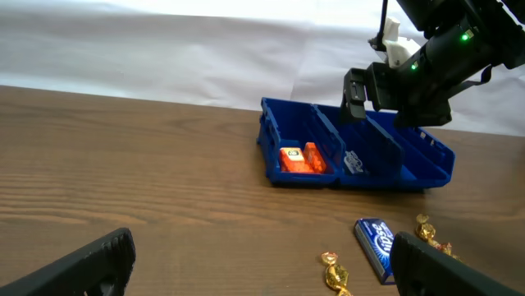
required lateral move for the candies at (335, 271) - right
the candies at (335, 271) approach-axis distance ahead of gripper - 12.7 centimetres
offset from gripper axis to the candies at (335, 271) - 7.5 centimetres right, then 16.6 centimetres down
